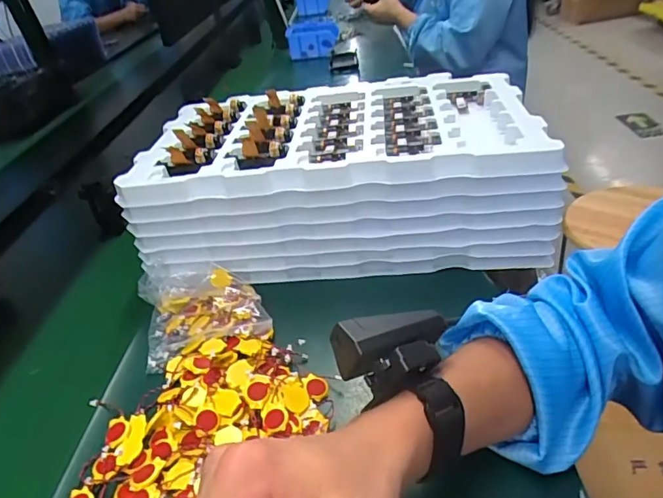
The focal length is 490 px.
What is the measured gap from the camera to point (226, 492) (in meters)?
0.19

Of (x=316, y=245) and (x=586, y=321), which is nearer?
(x=586, y=321)

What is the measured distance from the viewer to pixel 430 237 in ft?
1.56

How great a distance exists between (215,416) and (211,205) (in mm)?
201

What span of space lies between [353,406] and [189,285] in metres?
0.22

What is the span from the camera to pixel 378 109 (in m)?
0.56

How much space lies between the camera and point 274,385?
386mm

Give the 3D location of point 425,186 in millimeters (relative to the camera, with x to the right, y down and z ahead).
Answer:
(86, -57, 445)

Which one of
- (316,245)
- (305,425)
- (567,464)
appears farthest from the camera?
(316,245)

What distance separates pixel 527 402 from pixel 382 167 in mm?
234

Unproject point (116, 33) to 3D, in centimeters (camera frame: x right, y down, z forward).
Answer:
(-107.7, -108.0, 247.3)

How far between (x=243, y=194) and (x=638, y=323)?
0.34 meters

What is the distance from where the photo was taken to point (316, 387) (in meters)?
0.39

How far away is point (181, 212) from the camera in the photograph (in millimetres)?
485

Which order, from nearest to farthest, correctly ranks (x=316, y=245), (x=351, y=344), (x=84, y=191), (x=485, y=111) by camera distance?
(x=351, y=344), (x=316, y=245), (x=485, y=111), (x=84, y=191)

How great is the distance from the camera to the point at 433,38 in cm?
101.5

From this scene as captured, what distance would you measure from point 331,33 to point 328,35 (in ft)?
0.06

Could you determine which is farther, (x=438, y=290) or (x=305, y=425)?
(x=438, y=290)

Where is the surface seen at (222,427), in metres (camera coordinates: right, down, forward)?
(-0.082, 0.133, 0.366)

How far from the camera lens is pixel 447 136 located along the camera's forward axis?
476 mm

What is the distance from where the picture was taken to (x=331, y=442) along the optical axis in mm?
235

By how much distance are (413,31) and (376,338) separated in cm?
104.9
